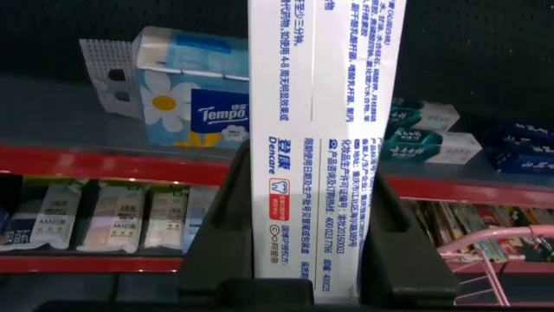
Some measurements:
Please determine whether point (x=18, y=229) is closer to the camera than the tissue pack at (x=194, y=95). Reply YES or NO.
NO.

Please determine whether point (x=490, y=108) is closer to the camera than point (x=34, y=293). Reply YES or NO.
YES.

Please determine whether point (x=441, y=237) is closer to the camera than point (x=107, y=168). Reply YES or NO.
NO.

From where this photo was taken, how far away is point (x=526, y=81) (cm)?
~76.2 cm.

